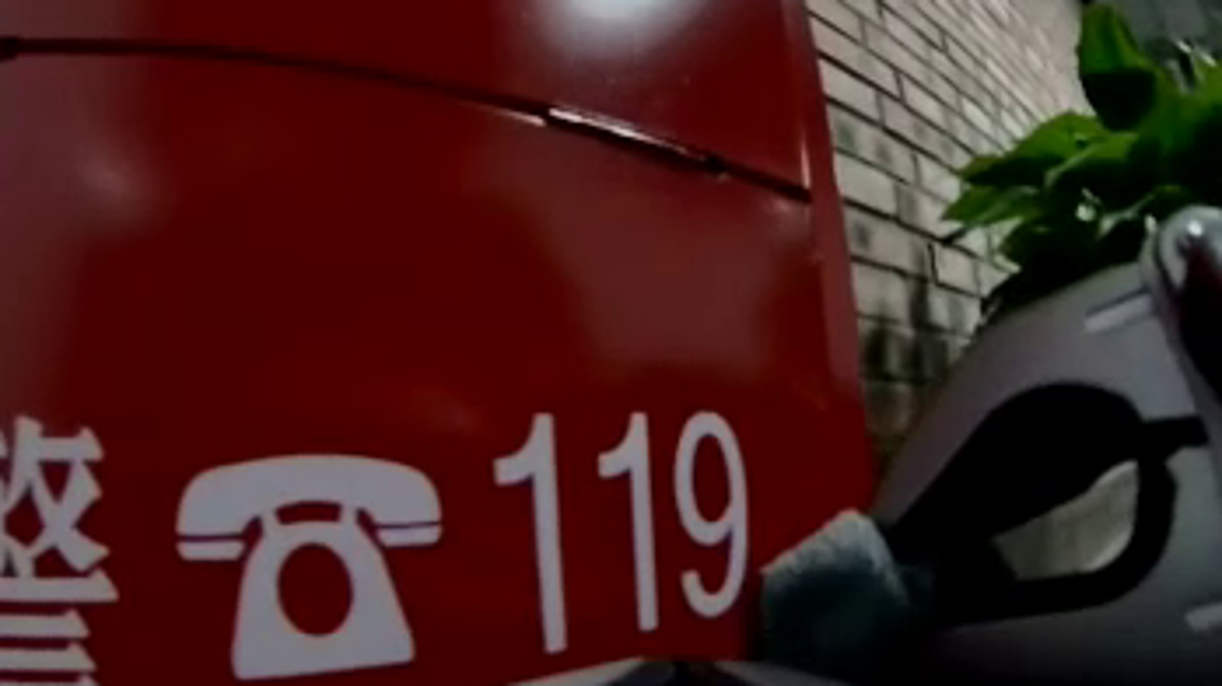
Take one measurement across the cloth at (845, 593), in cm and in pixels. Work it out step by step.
Actual size ≈ 3.9 cm
Endpoints: (761, 582), (914, 603)
Apparent size = √((914 - 761)² + (603 - 582)²) = 154 px
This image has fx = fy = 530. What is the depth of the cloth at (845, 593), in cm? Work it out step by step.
Distance = focal length × actual size / apparent size = 530 × 3.9 / 154 = 13.4 cm
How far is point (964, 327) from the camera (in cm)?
61.4
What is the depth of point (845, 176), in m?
0.50
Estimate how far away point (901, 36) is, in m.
0.63
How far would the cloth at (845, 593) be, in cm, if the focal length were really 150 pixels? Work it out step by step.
Distance = focal length × actual size / apparent size = 150 × 3.9 / 154 = 3.8 cm
